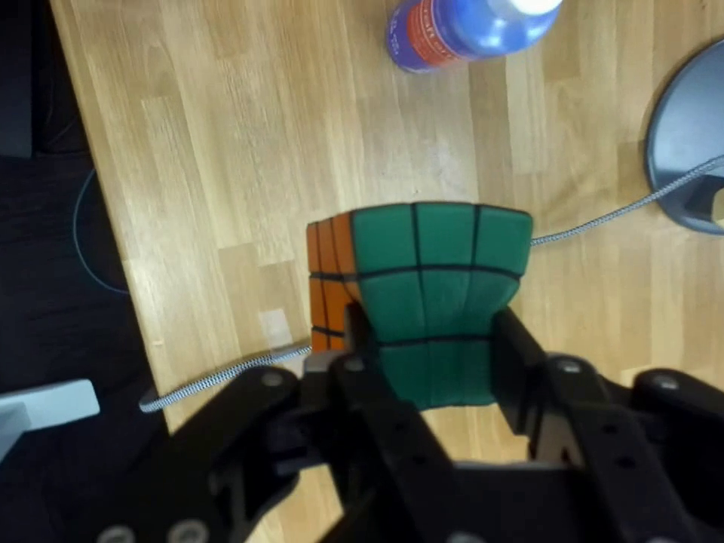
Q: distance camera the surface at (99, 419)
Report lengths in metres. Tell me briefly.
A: 1.162 meters.
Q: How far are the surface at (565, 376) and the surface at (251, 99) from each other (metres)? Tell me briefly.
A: I get 0.303 meters.
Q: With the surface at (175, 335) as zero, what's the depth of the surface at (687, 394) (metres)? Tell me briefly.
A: Just about -0.281 meters.
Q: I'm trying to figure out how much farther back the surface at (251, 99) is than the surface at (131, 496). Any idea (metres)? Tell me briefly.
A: 0.283 meters, approximately.
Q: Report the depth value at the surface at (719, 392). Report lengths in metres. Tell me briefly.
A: Somewhere near 0.122 meters.
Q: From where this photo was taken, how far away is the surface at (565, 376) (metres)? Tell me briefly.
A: It's about 0.126 meters away.
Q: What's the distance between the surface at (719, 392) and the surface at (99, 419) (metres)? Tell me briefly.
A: About 1.256 meters.
